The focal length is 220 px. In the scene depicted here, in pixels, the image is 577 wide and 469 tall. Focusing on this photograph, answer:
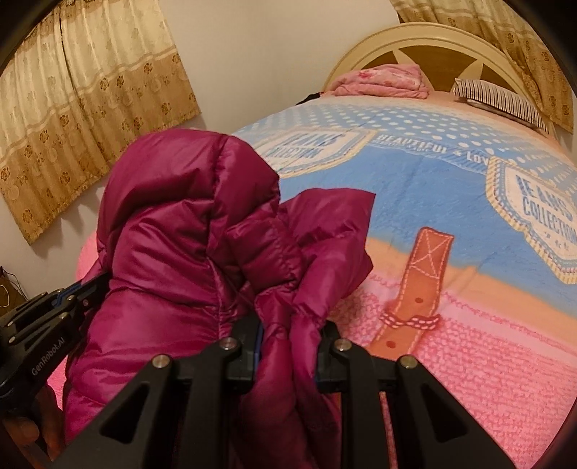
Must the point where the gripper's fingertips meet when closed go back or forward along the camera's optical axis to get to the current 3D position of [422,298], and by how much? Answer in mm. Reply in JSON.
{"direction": "forward", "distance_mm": 36}

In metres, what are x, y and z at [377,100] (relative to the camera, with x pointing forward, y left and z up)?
(0.789, -0.443, 0.676)

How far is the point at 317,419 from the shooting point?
0.066m

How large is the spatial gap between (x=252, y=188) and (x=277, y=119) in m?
0.860

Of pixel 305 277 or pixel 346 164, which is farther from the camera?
pixel 346 164

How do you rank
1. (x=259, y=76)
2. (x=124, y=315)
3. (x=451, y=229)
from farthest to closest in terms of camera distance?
1. (x=259, y=76)
2. (x=451, y=229)
3. (x=124, y=315)

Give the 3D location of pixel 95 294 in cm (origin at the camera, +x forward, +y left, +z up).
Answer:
(11.8, 13.9, -3.6)

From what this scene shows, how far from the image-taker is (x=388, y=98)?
2.565ft

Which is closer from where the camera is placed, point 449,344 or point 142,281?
point 142,281

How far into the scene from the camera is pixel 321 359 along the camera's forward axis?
0.071 m

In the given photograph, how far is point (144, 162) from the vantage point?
110 mm

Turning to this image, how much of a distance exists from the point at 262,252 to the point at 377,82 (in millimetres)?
1294

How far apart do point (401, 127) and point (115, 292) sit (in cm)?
66.3

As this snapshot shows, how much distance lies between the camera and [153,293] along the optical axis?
3.82 inches

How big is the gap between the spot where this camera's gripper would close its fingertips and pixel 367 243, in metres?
0.142

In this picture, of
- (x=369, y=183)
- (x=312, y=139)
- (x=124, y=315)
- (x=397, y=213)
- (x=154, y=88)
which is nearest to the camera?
(x=124, y=315)

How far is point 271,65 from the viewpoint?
1.532m

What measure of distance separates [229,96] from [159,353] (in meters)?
1.865

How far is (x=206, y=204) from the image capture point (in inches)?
4.13

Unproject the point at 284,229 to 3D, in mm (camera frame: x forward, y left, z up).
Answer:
(115, -1, 9)

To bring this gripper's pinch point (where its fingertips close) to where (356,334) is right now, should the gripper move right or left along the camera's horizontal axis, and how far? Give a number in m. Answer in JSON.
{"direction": "right", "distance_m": 0.059}

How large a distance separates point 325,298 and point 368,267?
5.7 cm

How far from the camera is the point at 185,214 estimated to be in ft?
0.341

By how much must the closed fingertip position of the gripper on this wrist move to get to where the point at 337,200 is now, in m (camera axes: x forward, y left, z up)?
(0.001, -0.033, 0.065)

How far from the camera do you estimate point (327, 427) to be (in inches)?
2.54

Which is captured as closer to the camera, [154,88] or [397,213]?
[397,213]

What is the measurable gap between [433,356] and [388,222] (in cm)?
16.2
